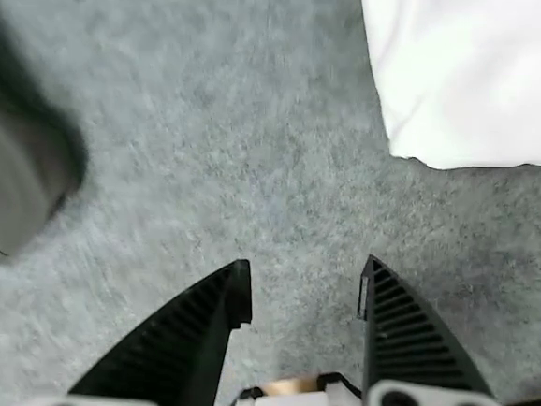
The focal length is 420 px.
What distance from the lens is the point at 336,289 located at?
0.793 ft

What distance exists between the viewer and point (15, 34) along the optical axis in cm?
20.8

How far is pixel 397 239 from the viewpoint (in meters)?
0.230

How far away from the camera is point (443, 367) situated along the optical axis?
3.34 inches

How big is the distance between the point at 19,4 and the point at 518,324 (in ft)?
1.016

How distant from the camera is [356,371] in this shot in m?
0.254

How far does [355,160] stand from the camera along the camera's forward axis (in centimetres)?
21.9

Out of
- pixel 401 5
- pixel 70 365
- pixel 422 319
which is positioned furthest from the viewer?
pixel 70 365

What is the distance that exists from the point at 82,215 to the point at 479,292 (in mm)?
224

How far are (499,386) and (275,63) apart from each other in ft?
0.735

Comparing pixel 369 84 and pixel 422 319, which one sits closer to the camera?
pixel 422 319

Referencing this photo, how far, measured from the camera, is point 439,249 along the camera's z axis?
23.0 cm

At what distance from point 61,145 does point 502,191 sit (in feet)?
0.744

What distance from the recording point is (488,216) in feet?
0.738

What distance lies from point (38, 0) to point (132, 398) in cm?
20.2

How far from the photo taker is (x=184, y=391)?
0.082m

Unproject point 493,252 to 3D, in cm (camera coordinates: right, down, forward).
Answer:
(11.9, 2.6, 23.0)

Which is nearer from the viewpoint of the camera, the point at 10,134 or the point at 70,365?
the point at 10,134

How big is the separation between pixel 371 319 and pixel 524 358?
0.659 feet

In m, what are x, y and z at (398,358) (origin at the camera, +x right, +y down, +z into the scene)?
(0.026, 0.032, 0.087)

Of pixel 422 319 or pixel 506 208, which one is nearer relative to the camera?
pixel 422 319

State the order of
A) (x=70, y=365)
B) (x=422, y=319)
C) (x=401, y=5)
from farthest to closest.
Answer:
(x=70, y=365) → (x=401, y=5) → (x=422, y=319)

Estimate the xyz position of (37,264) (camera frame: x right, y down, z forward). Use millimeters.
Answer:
(-137, 36, 251)
